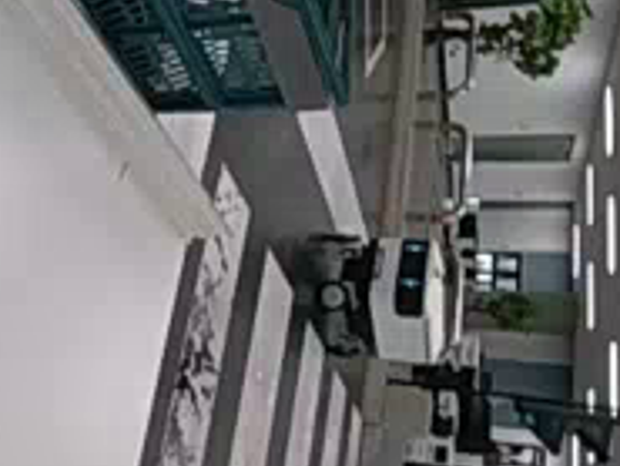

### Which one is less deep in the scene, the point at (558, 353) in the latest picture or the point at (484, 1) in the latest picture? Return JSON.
{"answer": "point at (484, 1) in the latest picture"}

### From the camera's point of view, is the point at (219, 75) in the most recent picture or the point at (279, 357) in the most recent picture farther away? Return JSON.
{"answer": "point at (279, 357) in the most recent picture"}

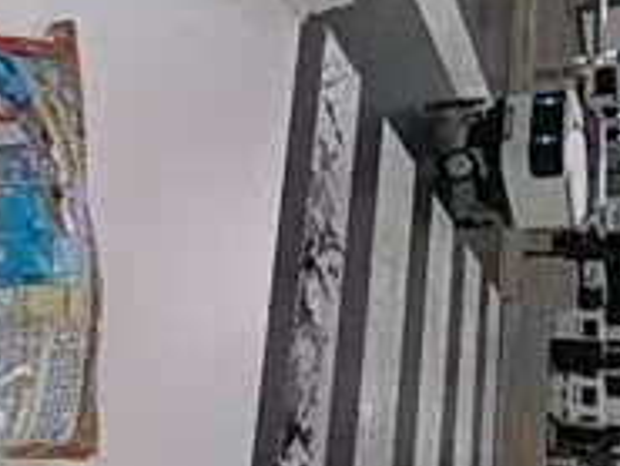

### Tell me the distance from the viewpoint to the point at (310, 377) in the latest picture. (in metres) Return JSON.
{"answer_m": 2.53}

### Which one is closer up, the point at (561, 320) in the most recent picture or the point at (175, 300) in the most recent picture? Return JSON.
{"answer": "point at (175, 300) in the most recent picture"}

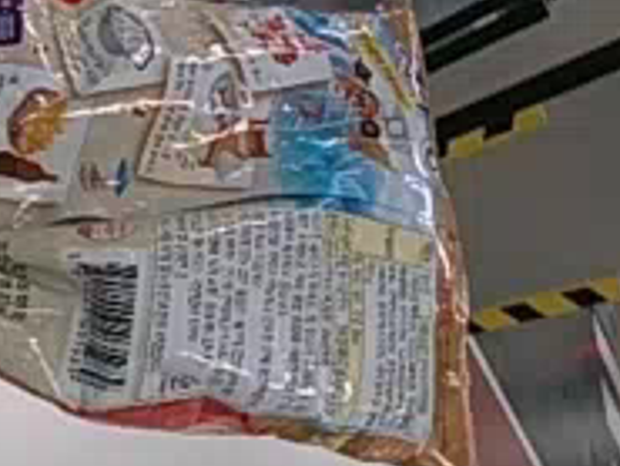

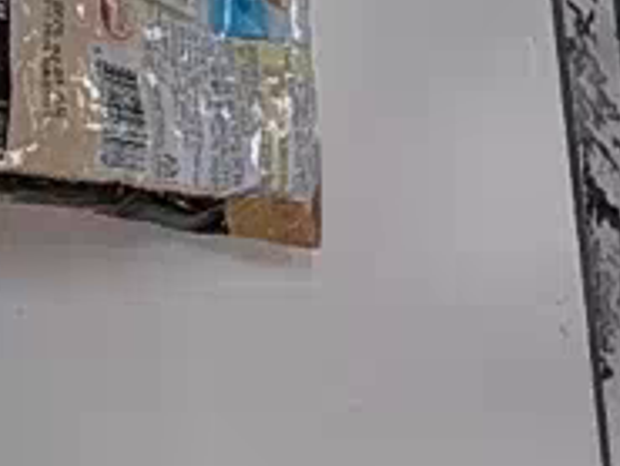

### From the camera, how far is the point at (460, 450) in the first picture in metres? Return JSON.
{"answer_m": 9.51}

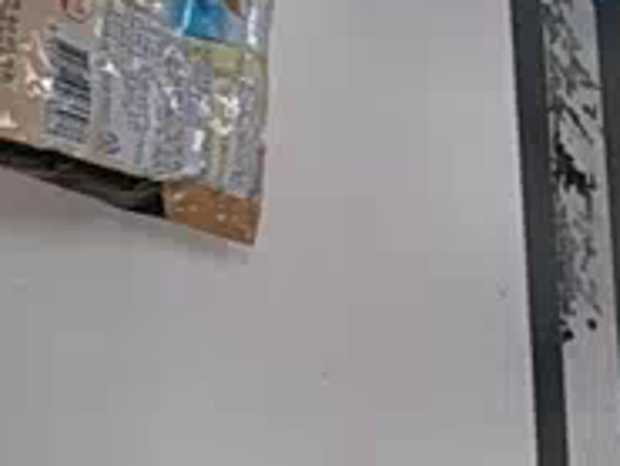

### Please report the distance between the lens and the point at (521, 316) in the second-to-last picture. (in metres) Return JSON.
{"answer_m": 0.44}

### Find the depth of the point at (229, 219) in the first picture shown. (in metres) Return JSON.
{"answer_m": 2.95}

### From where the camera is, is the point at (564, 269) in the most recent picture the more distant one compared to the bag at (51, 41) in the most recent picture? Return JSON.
{"answer": true}

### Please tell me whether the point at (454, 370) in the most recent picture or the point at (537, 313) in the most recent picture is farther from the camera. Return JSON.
{"answer": "point at (537, 313) in the most recent picture"}

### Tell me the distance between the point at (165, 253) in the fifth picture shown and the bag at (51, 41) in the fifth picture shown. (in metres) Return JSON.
{"answer_m": 0.10}

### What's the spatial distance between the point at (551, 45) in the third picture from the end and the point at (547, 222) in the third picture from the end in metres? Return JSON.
{"answer_m": 0.54}

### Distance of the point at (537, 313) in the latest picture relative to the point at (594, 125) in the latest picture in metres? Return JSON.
{"answer_m": 0.82}

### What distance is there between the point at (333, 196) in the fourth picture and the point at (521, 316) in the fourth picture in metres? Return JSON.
{"answer_m": 0.16}

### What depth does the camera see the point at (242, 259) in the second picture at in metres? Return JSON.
{"answer_m": 0.50}

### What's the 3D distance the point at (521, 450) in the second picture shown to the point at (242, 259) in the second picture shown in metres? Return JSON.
{"answer_m": 6.76}

